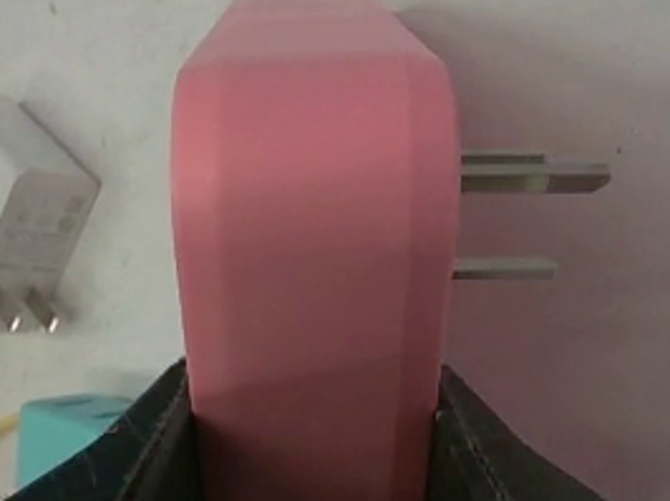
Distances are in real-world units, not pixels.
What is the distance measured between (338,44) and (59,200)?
0.189 metres

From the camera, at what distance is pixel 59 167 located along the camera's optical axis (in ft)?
0.924

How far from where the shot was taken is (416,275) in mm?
104

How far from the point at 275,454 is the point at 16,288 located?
0.189 metres

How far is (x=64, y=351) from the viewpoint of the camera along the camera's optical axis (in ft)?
0.967

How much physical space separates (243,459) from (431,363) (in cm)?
2.7

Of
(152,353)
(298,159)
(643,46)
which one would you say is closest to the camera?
(298,159)

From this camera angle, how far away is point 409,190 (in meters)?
0.099

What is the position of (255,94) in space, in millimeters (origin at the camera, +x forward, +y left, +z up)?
(100, 8, 16)

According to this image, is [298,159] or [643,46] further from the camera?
[643,46]

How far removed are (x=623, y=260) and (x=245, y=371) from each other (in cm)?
9.9

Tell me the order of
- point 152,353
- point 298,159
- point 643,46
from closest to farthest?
point 298,159 < point 643,46 < point 152,353

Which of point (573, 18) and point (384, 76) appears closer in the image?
point (384, 76)

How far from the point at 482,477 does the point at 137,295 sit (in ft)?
0.629

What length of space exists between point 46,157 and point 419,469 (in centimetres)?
19.2

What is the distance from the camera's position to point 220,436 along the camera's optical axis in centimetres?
11.9

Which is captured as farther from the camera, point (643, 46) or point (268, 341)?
point (643, 46)

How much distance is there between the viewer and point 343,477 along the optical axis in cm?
12.4

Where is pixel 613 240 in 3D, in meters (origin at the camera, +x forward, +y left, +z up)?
(0.188, -0.053, 0.002)

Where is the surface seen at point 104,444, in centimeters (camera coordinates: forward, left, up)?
(10.7, 2.5, -2.1)

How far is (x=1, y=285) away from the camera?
0.285m

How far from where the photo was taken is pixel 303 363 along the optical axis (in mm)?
112

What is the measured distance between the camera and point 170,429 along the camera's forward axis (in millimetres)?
112
